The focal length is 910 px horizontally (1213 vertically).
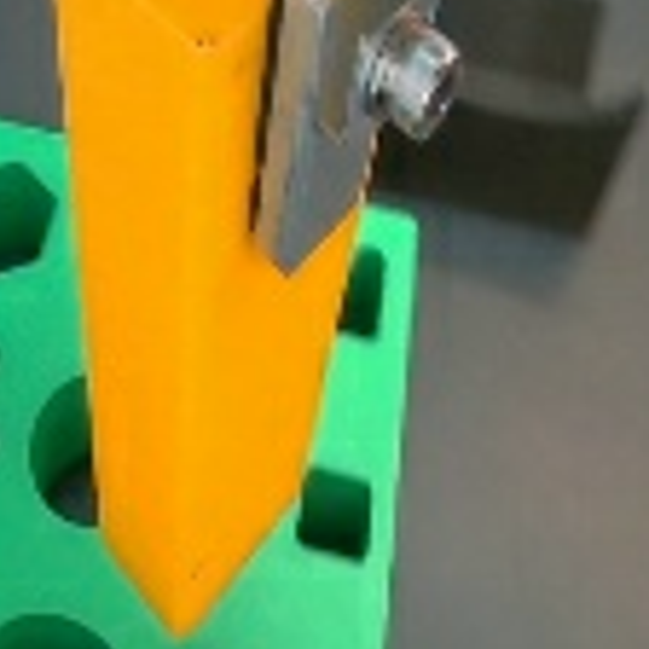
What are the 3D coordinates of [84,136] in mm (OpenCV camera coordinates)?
(-38, -22, 139)

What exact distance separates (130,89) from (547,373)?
361 mm

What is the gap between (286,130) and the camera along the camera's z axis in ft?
0.405

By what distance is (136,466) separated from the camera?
187mm

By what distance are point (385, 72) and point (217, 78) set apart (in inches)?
0.81

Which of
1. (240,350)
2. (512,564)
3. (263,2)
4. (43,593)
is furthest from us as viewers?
(512,564)

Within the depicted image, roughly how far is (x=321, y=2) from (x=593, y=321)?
1.286 feet

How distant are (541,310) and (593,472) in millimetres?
68

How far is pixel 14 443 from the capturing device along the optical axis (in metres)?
0.347

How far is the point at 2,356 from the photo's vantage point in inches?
14.31

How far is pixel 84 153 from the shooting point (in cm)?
14.2

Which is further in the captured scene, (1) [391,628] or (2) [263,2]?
(1) [391,628]

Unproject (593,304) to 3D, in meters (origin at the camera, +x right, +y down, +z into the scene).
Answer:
(0.130, -0.008, 0.479)

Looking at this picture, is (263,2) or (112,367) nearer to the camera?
(263,2)

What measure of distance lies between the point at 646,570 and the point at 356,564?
0.422ft

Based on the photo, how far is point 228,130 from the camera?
0.123 meters

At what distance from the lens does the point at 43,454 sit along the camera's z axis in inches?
14.54

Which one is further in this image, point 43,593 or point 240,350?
point 43,593

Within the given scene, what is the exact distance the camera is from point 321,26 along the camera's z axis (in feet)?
0.352

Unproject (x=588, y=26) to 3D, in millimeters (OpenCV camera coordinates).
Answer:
(141, -123, 527)

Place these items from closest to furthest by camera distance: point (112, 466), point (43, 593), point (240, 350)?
1. point (240, 350)
2. point (112, 466)
3. point (43, 593)

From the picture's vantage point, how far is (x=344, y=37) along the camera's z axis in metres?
0.110

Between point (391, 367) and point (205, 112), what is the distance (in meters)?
0.276
